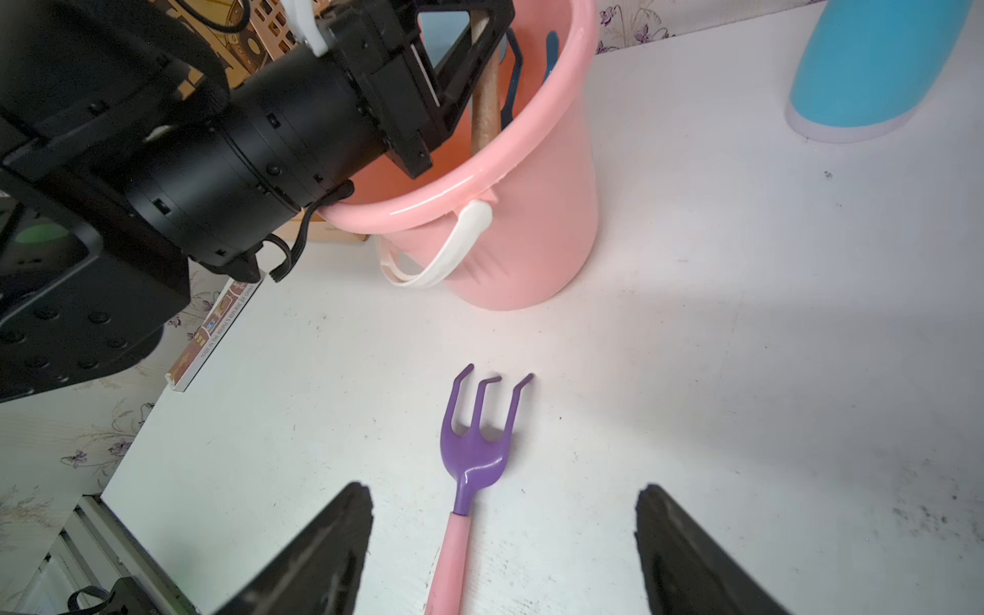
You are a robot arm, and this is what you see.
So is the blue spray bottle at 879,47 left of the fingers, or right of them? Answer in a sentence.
The lateral correction needed for the blue spray bottle at 879,47 is to the right.
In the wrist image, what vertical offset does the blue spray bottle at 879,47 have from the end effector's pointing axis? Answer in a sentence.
In the eye-in-hand camera, the up/down gap between the gripper's aim and the blue spray bottle at 879,47 is 13.1 cm up.
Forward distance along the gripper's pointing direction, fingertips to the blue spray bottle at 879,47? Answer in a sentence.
Projected onto the approach axis, the distance from the fingertips to the blue spray bottle at 879,47 comes to 23.1 cm.
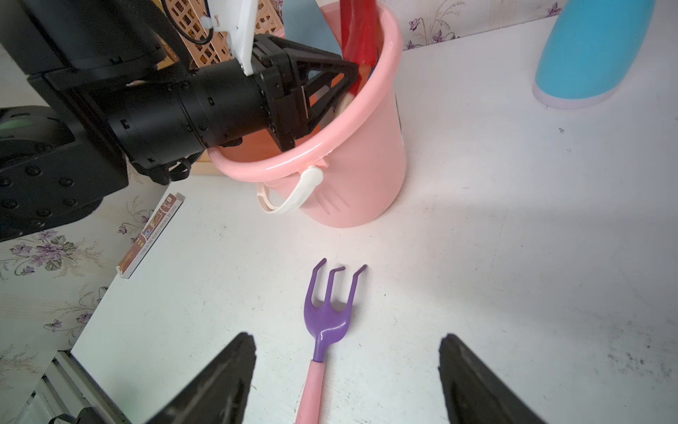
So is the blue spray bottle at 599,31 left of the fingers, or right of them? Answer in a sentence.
The lateral correction needed for the blue spray bottle at 599,31 is to the right.
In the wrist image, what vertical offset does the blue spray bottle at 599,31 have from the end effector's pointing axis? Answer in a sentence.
In the eye-in-hand camera, the up/down gap between the gripper's aim and the blue spray bottle at 599,31 is 13.2 cm up.
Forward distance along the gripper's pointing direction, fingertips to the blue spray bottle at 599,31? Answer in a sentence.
Projected onto the approach axis, the distance from the fingertips to the blue spray bottle at 599,31 comes to 23.2 cm.
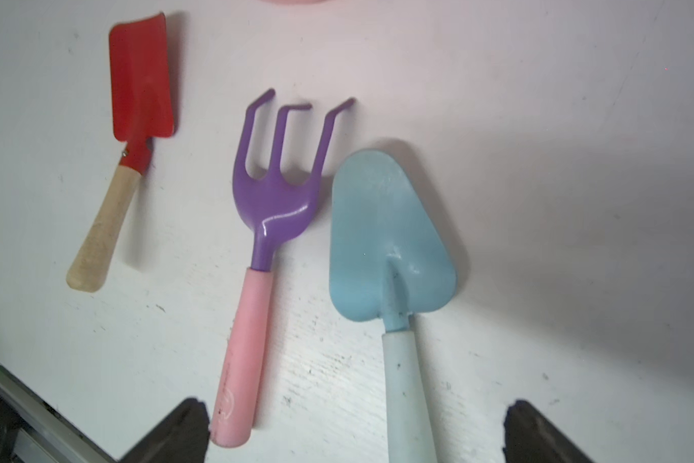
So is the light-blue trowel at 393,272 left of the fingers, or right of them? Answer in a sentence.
The lateral correction needed for the light-blue trowel at 393,272 is to the right.
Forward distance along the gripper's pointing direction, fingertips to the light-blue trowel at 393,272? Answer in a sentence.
Projected onto the approach axis, the distance from the fingertips to the light-blue trowel at 393,272 comes to 9.9 cm.
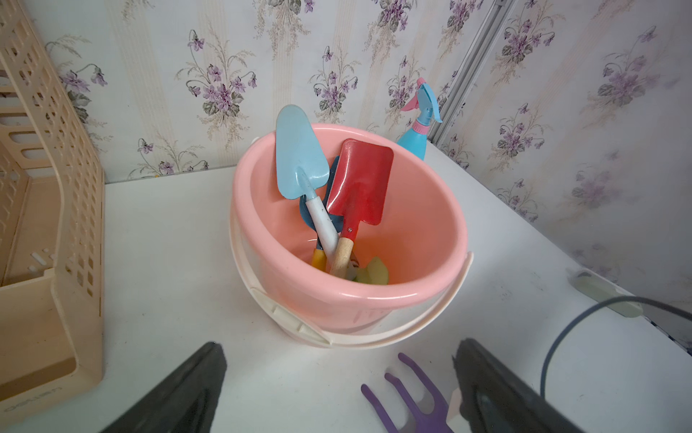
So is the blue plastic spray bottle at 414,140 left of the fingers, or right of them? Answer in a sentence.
The lateral correction needed for the blue plastic spray bottle at 414,140 is to the right.
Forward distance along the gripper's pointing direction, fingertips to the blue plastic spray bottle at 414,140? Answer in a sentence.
Projected onto the approach axis, the distance from the fingertips to the blue plastic spray bottle at 414,140 comes to 41.8 cm.
